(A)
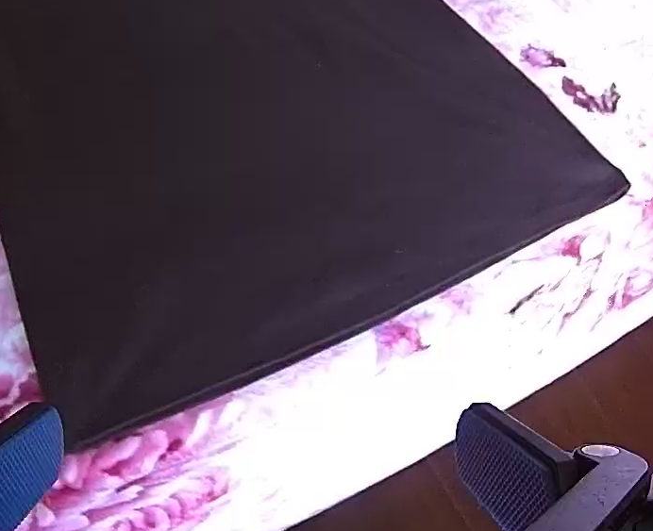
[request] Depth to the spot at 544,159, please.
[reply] 590 mm or so.
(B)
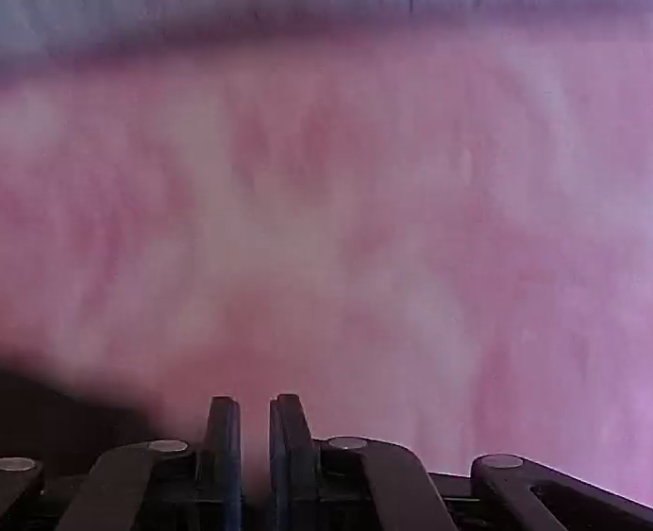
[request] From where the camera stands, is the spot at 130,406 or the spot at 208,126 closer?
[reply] Pretty sure it's the spot at 130,406.
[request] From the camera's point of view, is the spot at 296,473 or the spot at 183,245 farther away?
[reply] The spot at 183,245.
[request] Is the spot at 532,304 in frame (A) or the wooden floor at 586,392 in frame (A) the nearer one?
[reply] The spot at 532,304 in frame (A), it seems.
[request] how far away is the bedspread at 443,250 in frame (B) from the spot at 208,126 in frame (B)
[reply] 110 mm or so.
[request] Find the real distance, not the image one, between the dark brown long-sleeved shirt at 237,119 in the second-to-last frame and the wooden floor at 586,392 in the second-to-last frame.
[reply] Straight line: 776 mm.
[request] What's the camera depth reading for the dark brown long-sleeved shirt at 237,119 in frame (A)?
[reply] 566 mm, roughly.
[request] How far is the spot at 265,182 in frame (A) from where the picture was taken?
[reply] I'd say 539 mm.
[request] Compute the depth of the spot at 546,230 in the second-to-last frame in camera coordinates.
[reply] About 556 mm.
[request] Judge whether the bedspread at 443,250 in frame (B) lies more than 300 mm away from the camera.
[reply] No
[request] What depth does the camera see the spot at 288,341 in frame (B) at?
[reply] Somewhere near 214 mm.
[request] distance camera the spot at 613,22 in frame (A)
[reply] The spot at 613,22 in frame (A) sits about 711 mm away.
